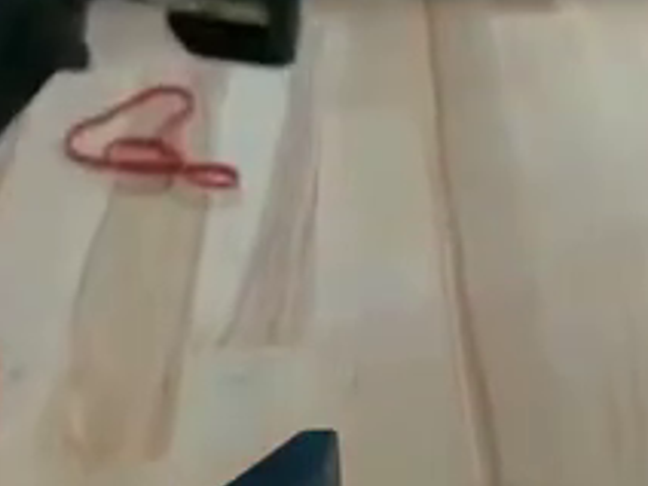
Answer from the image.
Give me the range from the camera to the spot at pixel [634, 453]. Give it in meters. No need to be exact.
0.31 m
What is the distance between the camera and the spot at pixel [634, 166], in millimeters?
425 mm
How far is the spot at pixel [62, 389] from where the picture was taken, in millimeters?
342 mm
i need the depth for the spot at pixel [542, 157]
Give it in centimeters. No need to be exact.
43 cm
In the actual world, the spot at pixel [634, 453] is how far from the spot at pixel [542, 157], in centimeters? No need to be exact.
17 cm
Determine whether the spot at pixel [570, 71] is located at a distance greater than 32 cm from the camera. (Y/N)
Y
